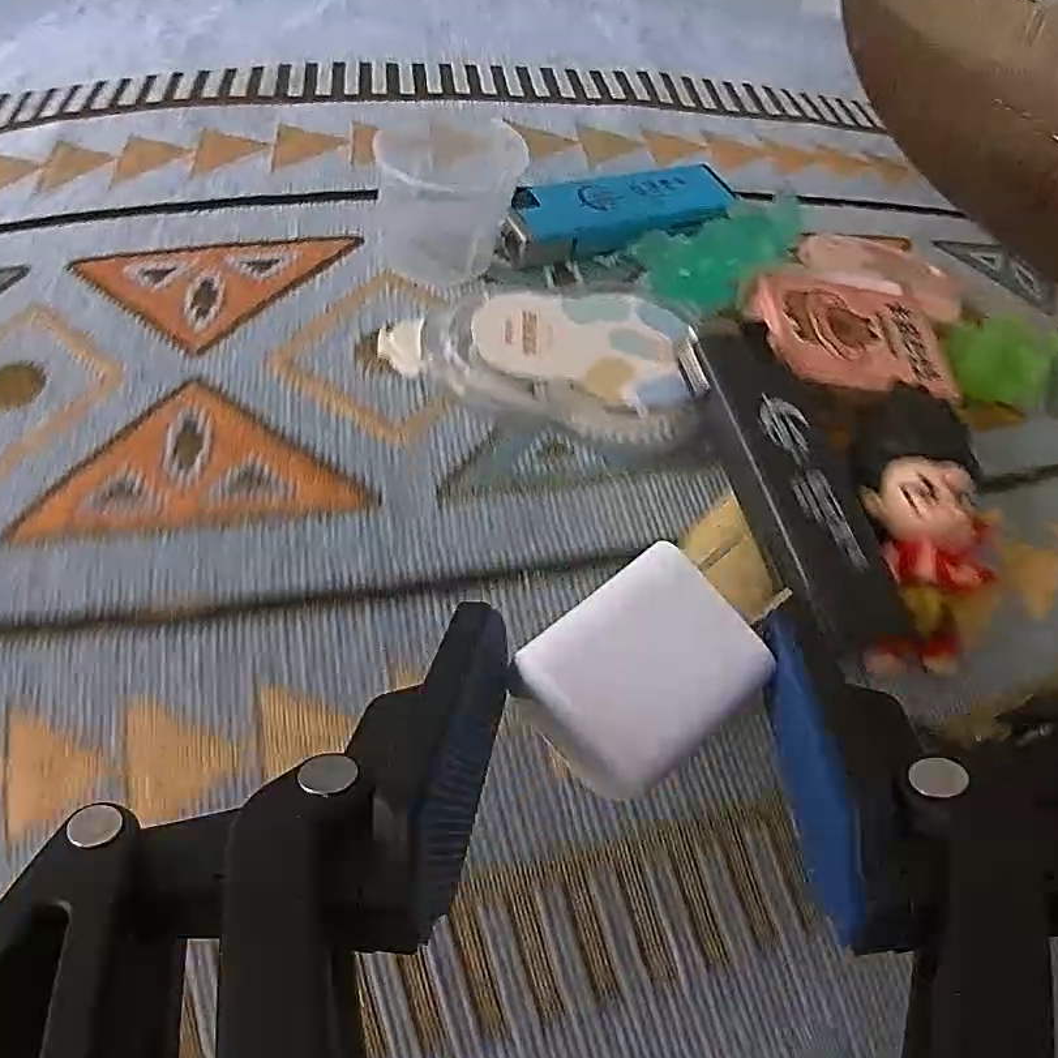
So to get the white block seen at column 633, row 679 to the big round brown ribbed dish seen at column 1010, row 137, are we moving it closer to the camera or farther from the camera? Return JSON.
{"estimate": "farther"}
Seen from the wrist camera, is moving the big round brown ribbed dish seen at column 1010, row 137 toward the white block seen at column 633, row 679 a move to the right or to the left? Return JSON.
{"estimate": "left"}
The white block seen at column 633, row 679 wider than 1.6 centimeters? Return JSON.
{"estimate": true}
